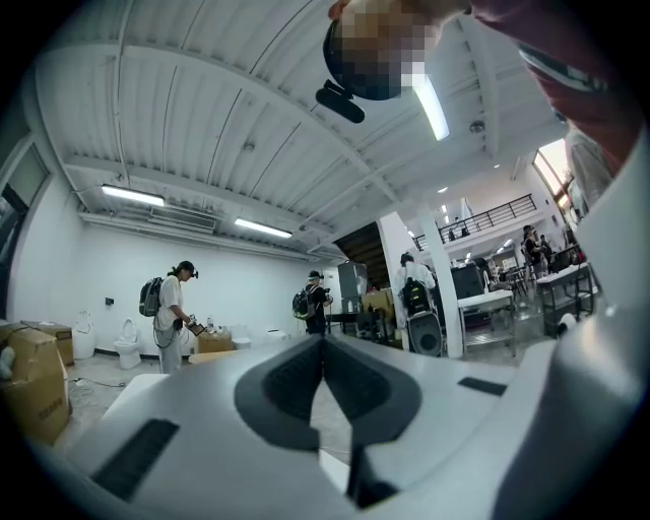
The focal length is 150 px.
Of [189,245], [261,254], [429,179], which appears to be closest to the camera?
[429,179]

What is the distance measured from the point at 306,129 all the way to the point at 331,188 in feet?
3.479

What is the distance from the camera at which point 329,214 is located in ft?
10.117

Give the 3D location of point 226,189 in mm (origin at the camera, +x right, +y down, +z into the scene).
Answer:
(-1486, -1102, 2009)

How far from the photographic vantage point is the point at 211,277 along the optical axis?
9.042 ft

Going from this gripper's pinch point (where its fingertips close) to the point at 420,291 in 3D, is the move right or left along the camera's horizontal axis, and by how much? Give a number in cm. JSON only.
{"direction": "right", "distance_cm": 103.7}

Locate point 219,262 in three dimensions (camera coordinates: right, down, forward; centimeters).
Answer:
(-225.0, 4.8, 296.0)

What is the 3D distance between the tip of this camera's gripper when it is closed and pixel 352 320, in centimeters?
246.9

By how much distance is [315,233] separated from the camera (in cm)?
361.8

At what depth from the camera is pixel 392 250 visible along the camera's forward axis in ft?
9.603

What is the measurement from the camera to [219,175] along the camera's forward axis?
172.8 centimetres

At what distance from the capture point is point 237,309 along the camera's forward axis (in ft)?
9.665

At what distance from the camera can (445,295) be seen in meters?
1.769

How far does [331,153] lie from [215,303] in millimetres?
3351

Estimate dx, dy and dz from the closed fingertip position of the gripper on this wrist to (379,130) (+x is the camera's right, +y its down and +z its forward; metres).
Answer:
(0.648, -1.569, 1.286)

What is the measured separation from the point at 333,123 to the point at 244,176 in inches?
53.86

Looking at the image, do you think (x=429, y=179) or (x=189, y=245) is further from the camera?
(x=189, y=245)

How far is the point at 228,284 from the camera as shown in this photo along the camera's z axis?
9.716 ft

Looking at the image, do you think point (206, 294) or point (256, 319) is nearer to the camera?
point (206, 294)

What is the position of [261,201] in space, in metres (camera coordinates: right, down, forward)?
(-1.053, -1.010, 2.414)

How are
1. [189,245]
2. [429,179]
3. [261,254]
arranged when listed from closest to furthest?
[429,179], [189,245], [261,254]

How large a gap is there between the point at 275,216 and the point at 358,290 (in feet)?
7.239

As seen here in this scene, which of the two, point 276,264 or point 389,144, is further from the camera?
point 276,264

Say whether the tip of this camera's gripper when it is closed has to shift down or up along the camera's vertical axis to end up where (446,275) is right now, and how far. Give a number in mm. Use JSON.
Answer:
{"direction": "down", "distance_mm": 166}

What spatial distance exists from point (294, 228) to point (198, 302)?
8.104 feet

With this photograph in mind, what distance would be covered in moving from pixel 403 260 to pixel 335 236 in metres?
1.961

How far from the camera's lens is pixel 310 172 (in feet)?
6.486
